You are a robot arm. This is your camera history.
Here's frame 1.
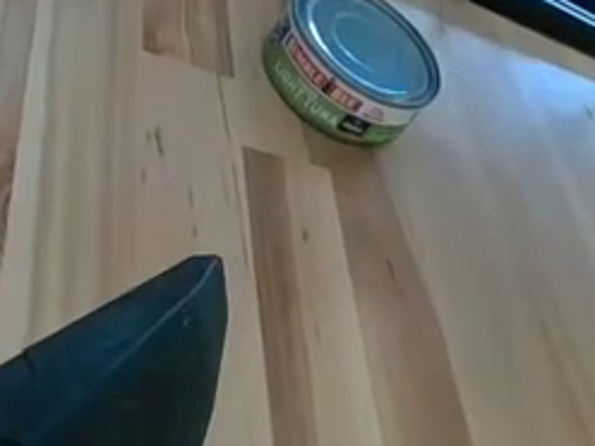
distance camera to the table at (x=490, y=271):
378 millimetres
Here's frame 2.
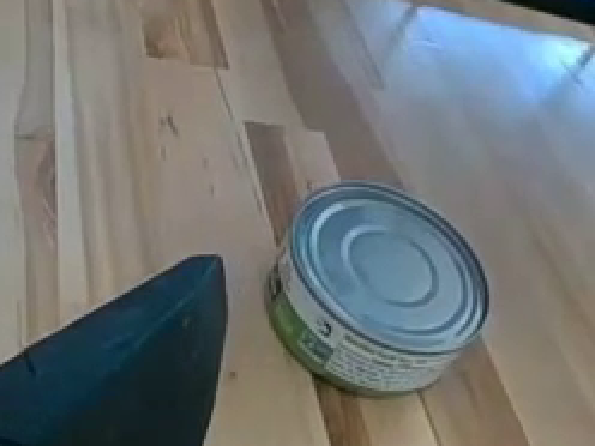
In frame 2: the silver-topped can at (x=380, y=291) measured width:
80 millimetres
